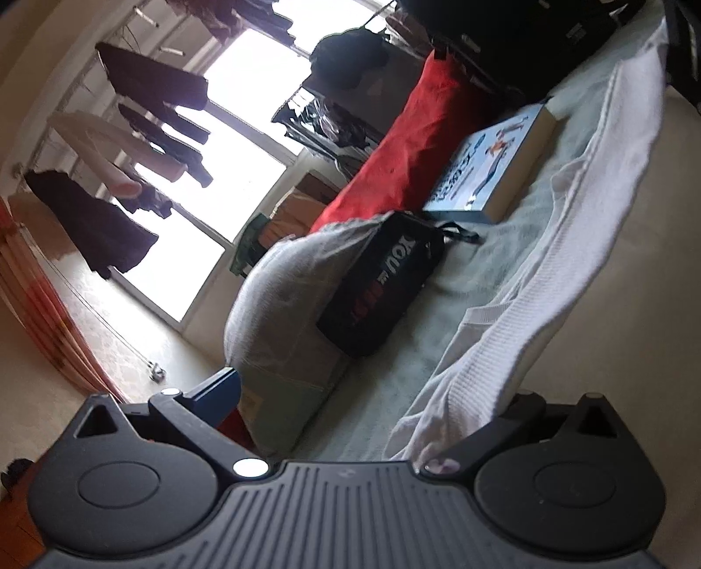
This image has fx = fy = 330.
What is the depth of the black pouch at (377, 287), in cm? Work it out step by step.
Physical span ≈ 20.9 cm
Edges: (329, 339), (436, 226)
Span in pixels = √((436 - 329)² + (339 - 226)²) = 156 px
Depth = focal length · physical span / span in pixels = 330 · 20.9 / 156 = 44.2 cm
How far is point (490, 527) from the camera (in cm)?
4.2
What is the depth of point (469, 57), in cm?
44.8
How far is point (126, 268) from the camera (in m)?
1.688
